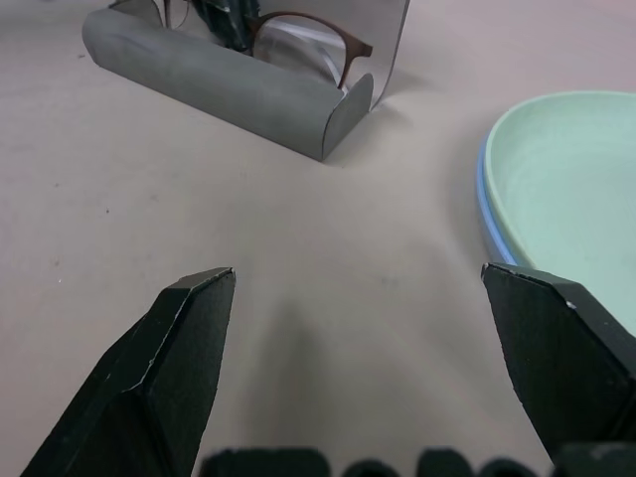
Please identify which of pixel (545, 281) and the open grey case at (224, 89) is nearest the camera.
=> Pixel (545, 281) is closest.
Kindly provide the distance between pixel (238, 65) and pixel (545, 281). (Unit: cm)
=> Around 16 centimetres, point to point.
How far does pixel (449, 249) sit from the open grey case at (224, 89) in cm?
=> I'd say 12 centimetres.
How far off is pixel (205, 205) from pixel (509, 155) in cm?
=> About 14 centimetres, straight-line.
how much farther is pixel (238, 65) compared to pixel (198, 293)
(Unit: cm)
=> My estimate is 10 centimetres.
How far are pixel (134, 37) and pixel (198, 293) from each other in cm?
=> My estimate is 18 centimetres.
